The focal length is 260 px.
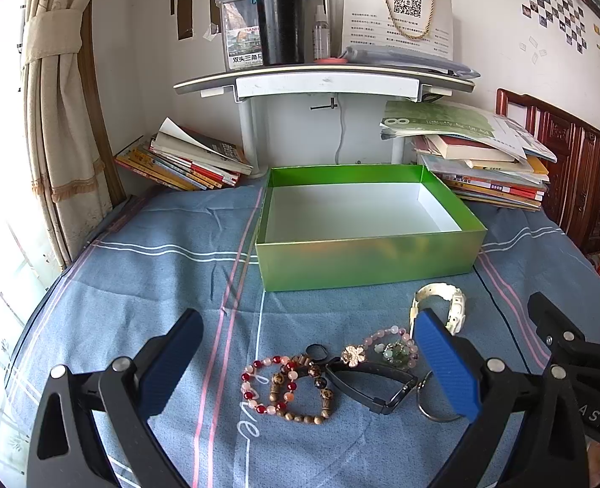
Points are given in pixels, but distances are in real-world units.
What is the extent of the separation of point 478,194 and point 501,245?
0.13 m

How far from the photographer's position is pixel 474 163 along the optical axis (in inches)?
14.04

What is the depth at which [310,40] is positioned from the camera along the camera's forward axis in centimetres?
36.1

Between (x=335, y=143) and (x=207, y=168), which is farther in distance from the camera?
(x=335, y=143)

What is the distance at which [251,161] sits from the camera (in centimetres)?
56.9

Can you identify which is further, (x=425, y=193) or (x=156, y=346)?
(x=425, y=193)

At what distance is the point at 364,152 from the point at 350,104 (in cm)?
13.0

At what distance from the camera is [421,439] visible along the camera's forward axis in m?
0.15

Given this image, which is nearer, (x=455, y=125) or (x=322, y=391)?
(x=322, y=391)

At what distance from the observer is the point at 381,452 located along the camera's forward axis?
0.15m

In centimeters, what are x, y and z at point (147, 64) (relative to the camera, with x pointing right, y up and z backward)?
(-39.7, 45.5, -46.2)

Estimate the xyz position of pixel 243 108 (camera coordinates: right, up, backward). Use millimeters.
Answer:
(-123, 288, -492)

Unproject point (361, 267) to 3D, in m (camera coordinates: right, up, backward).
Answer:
(0.068, -0.026, -0.279)

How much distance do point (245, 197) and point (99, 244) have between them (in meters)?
0.31

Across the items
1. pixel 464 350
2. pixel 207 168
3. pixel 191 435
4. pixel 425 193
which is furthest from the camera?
pixel 207 168

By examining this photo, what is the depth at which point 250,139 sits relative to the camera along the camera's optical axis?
0.54m

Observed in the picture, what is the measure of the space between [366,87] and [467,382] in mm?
330

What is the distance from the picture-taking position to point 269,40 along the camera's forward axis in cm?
28.8

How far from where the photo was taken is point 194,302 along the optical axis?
291 mm

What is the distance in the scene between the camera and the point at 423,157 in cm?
41.4

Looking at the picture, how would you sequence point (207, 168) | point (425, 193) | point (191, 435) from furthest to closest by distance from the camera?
point (207, 168), point (425, 193), point (191, 435)

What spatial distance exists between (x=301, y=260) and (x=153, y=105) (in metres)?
0.60

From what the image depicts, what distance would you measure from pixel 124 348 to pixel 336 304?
256 millimetres
